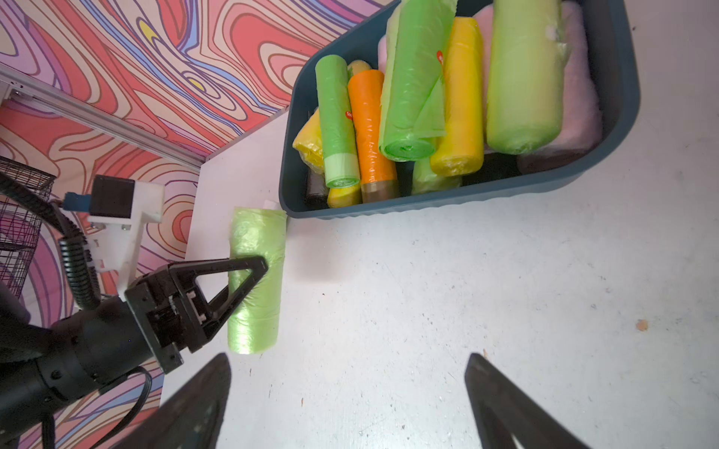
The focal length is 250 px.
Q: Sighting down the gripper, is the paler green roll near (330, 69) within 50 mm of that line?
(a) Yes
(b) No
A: b
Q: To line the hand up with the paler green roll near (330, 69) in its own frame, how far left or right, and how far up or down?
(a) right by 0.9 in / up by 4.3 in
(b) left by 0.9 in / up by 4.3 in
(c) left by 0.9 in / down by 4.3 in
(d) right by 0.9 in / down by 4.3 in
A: b
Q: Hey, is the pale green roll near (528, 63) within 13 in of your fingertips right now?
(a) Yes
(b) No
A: a
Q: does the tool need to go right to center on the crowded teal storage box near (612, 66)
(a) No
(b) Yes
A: b
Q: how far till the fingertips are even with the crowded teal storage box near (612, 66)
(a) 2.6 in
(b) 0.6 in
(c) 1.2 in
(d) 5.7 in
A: d
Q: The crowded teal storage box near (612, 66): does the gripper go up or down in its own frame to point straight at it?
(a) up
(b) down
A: a
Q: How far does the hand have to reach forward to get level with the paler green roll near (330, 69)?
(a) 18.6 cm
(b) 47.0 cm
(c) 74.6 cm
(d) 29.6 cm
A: d
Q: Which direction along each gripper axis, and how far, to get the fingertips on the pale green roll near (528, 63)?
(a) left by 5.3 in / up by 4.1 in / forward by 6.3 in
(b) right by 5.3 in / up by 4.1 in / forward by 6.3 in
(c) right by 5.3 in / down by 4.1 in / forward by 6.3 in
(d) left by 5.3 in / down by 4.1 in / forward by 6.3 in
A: b
